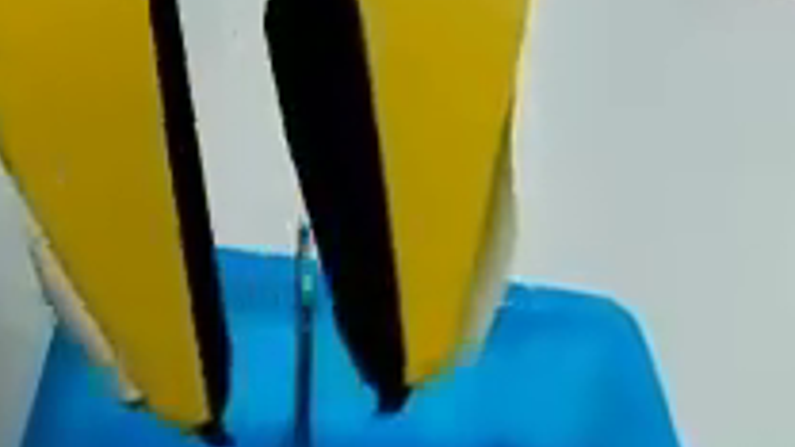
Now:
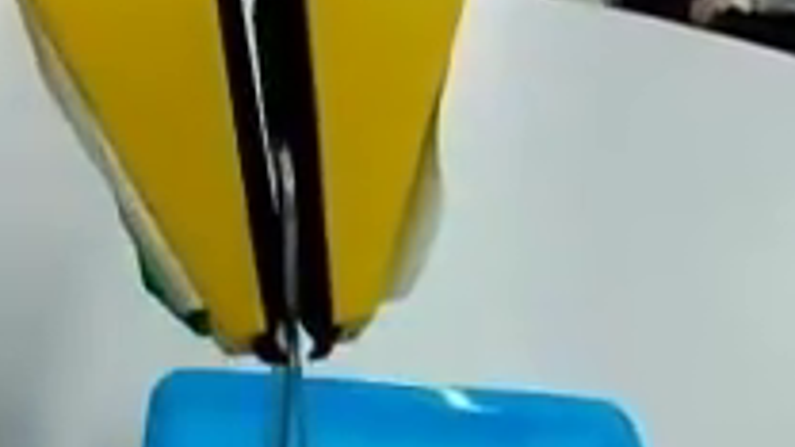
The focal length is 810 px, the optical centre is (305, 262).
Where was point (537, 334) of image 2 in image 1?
[538, 247]
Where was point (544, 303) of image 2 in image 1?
[548, 217]
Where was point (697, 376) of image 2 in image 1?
[712, 301]
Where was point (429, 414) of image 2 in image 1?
hidden
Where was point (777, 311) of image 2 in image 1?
out of view
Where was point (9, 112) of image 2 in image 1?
out of view
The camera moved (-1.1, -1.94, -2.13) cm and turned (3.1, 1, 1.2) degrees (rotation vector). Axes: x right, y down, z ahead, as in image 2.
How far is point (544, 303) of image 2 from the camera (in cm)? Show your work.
Match in image 1: (548, 217)
Lens distortion: too large to triangulate
Estimated depth ≈ 31.5 cm
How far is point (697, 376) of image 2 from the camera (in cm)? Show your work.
Match in image 1: (712, 301)
Lens distortion: too large to triangulate
Estimated depth ≈ 29.2 cm
